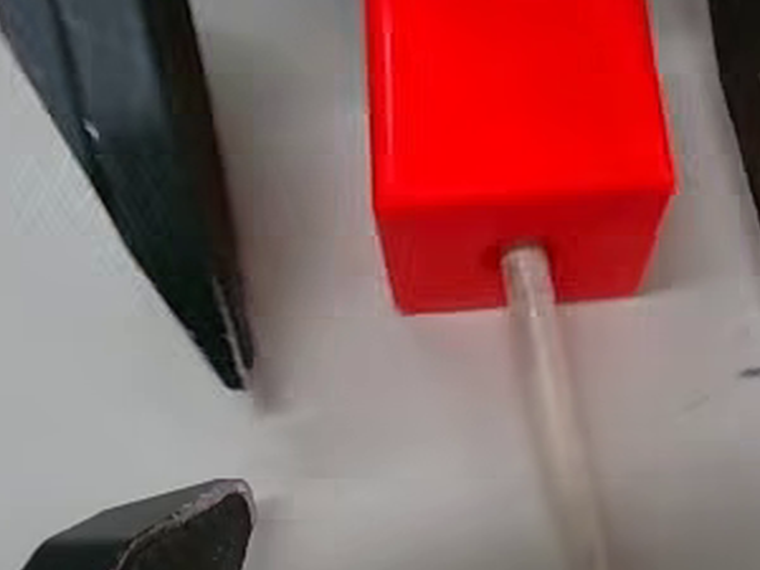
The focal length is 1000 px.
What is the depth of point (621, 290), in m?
0.115
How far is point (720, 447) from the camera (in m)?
0.112
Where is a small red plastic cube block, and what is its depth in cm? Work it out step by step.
Location: (510, 46)
Endpoints: (371, 132), (661, 111)
Size in pixels = sqrt((661 - 371)^2 + (132 - 111)^2) = 291 px
Real size ≈ 2.8 cm
Depth = focal length * real size / size in pixels = 1000 * 2.8 / 291 = 9.6 cm
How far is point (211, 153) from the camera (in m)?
0.102
